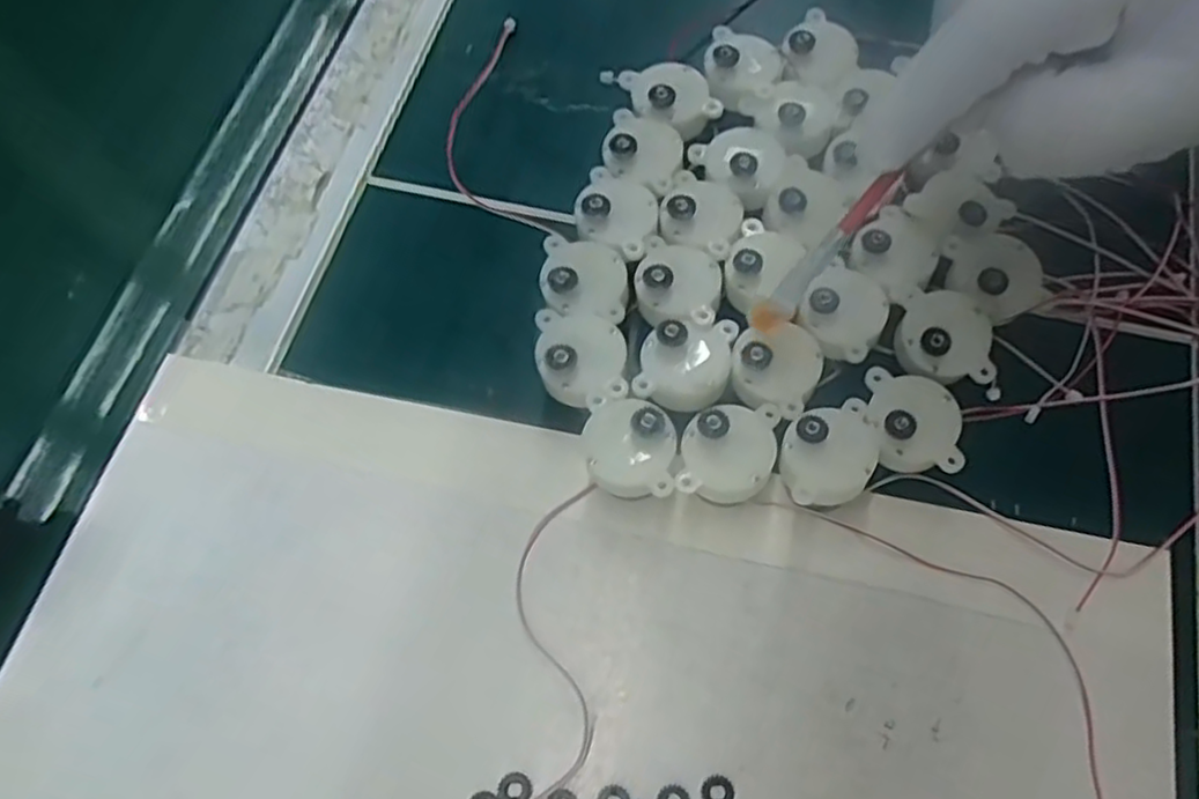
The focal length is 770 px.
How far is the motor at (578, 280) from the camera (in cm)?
29.4
